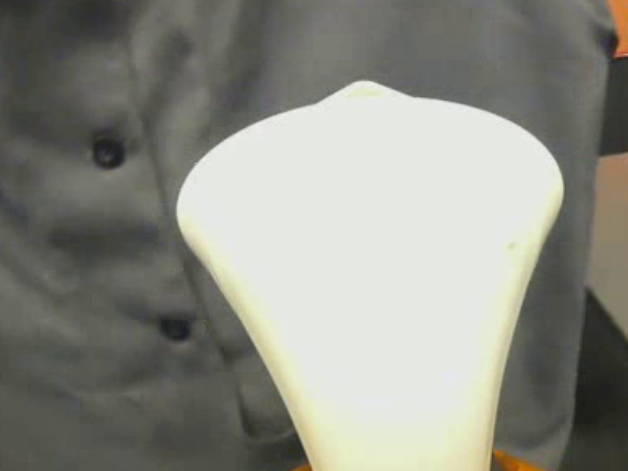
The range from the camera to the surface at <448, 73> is 23 centimetres.
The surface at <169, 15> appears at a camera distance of 21 centimetres.
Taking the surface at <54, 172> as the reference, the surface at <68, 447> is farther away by 6 centimetres.
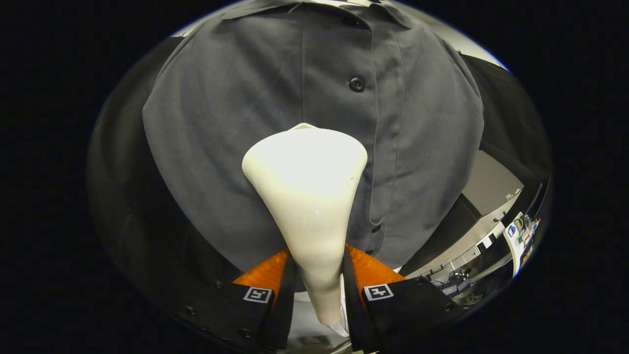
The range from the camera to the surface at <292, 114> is 13 centimetres.
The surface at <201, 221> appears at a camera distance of 15 centimetres.
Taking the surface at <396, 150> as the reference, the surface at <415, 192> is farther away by 4 centimetres.
